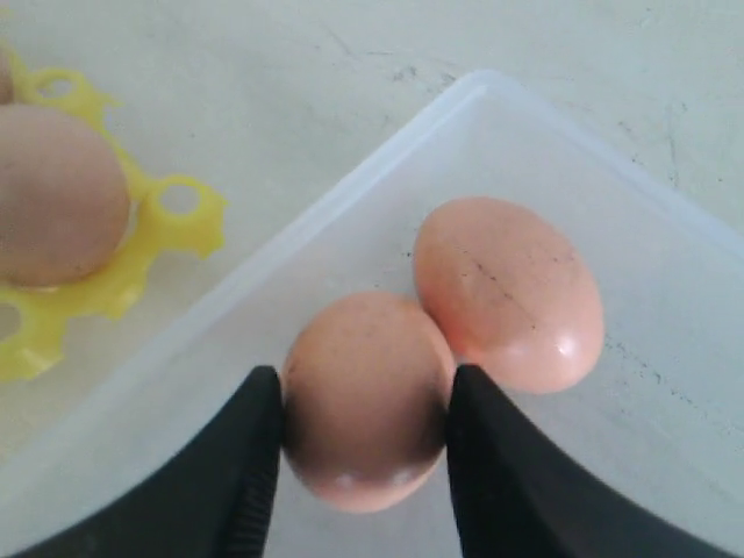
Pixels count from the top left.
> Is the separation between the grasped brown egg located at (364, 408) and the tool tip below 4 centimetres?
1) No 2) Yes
2) Yes
